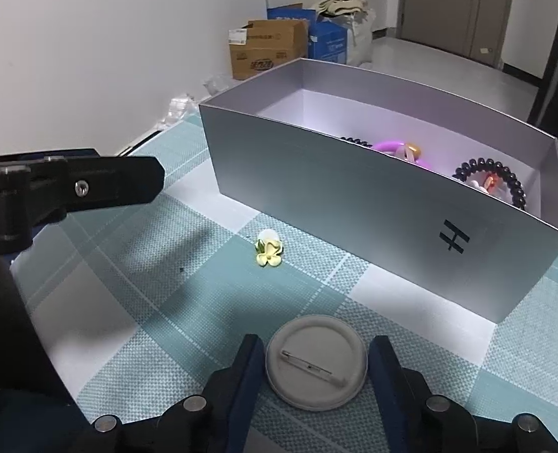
> What's the depth to the box at 386,195? (Unit: mm) Leave out the unit.
118
> Using depth, how far is pixel 82,80 from the box at 386,195? (Unit: mm) Leave out the unit.
1009
> distance camera pixel 470,418
(Unit: mm) Leave out the unit.
56
> Seen from the camera, which is farther off, pixel 201,160 or pixel 531,71?
pixel 531,71
